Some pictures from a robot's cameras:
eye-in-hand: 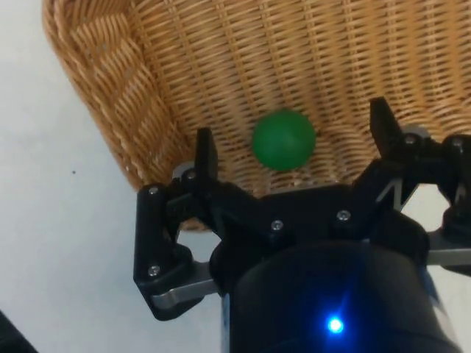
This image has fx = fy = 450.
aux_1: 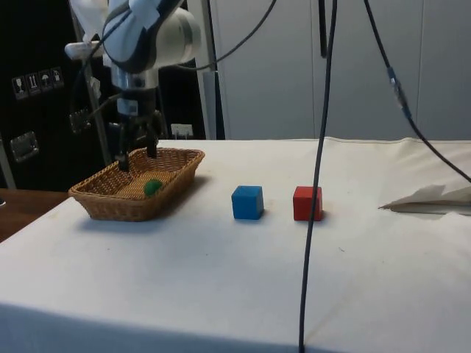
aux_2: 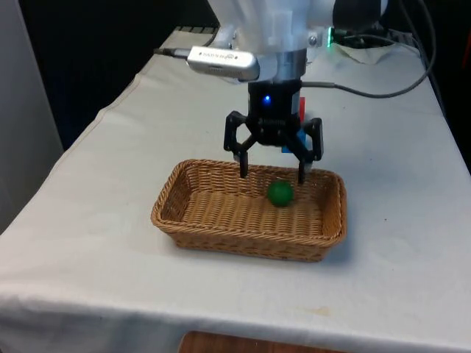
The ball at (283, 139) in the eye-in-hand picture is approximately 4.4 centimeters in width.
